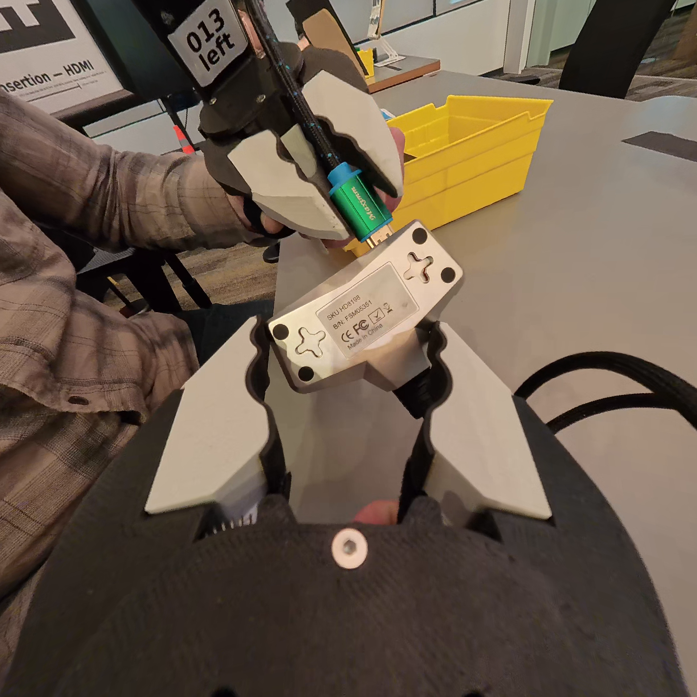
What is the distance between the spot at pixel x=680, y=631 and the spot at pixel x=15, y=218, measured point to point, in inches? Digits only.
19.8

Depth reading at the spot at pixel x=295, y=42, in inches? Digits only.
132.6

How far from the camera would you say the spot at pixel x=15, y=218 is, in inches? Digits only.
9.6

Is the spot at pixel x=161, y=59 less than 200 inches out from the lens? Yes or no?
Yes

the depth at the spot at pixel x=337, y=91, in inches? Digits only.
5.8

